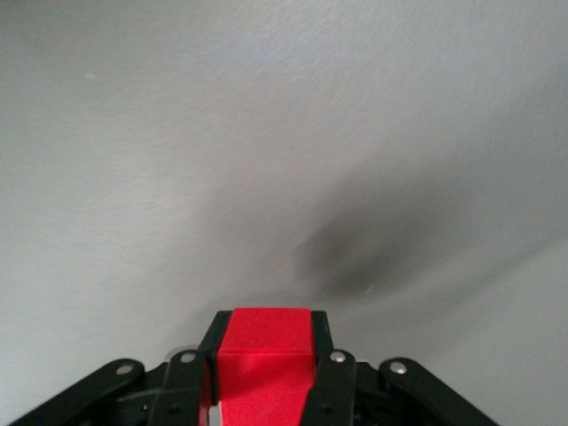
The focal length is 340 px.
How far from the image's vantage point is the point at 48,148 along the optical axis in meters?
0.19

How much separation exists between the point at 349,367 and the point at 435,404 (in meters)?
0.03

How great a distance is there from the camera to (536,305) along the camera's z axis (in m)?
0.19

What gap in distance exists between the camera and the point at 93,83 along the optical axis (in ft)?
0.58

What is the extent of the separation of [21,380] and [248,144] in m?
0.24

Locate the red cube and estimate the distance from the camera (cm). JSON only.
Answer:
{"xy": [264, 359], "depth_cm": 11.7}

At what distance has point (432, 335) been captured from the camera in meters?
0.20

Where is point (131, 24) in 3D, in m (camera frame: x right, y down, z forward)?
(-0.075, -0.093, 0.166)

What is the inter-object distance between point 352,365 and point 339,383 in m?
0.01

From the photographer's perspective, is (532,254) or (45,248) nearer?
(532,254)

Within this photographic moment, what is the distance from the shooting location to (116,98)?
0.580 ft

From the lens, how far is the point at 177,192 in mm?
189

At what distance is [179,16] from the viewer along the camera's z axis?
163 millimetres

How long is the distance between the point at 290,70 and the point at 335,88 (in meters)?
0.02

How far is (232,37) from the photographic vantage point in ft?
0.54

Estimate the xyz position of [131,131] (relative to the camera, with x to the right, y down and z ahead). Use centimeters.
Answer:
(-8.2, -4.4, 18.1)

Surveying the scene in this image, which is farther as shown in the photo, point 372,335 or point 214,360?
point 372,335

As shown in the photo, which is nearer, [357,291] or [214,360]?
[214,360]
